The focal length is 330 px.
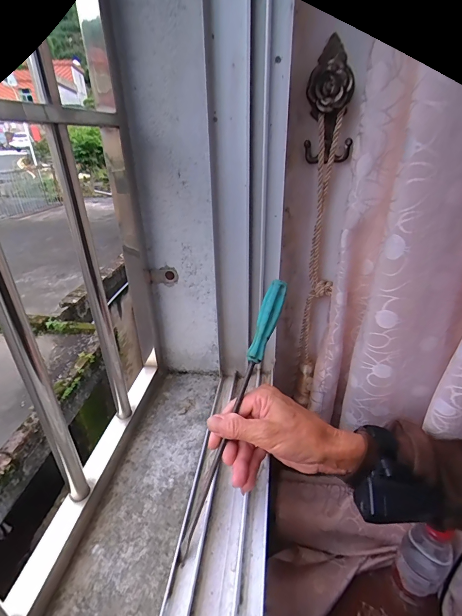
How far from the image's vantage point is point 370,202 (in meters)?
0.391

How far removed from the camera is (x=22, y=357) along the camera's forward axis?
259mm

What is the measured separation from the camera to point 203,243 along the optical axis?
17.79 inches

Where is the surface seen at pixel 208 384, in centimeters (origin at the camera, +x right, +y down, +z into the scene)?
(-3.7, 12.7, 54.1)

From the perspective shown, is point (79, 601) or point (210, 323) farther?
point (210, 323)

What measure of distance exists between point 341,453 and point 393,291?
0.170 metres

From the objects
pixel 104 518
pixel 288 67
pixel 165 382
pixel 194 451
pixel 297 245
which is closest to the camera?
pixel 288 67

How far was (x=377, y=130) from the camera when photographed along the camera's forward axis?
349mm

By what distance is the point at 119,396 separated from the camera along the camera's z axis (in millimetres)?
432

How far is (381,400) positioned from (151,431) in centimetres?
32.4

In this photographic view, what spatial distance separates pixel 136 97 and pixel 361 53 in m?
0.253

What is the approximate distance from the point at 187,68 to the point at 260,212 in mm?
174

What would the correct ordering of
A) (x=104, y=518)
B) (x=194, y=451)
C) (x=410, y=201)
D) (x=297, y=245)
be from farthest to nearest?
(x=297, y=245) > (x=194, y=451) > (x=104, y=518) > (x=410, y=201)

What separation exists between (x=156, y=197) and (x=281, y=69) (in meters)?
0.205

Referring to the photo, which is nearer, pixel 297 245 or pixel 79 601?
pixel 79 601

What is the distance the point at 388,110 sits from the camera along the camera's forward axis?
0.334m

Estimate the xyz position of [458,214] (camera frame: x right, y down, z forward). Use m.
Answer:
(0.198, -0.082, 0.283)

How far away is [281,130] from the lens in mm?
342

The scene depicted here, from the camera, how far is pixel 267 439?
1.017 ft

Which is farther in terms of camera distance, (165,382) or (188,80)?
(165,382)

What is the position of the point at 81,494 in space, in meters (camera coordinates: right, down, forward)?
(-0.159, 0.198, 0.345)

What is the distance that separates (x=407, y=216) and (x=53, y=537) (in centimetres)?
44.9

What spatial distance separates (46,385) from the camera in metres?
0.284
